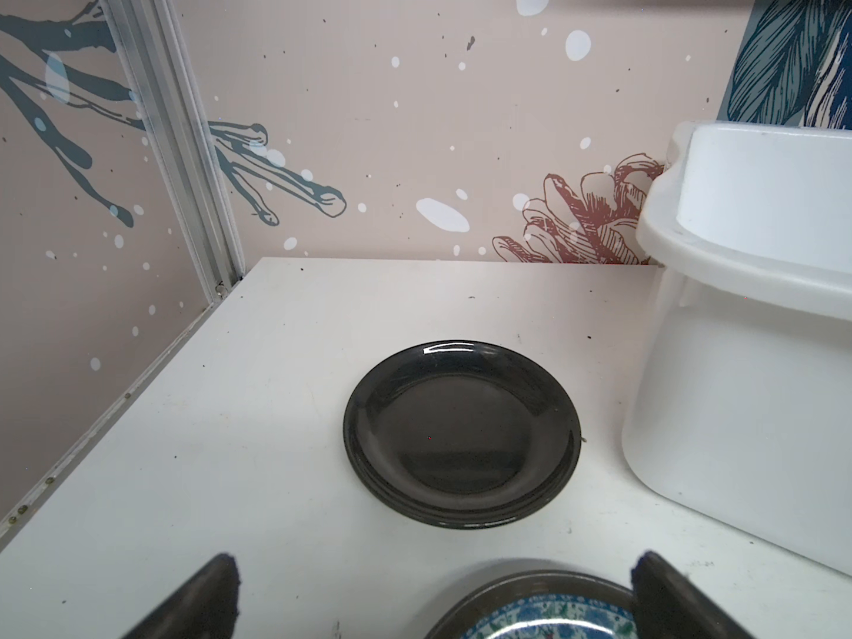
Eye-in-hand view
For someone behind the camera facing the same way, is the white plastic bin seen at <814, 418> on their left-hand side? no
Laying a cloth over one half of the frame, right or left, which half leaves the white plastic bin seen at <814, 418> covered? right
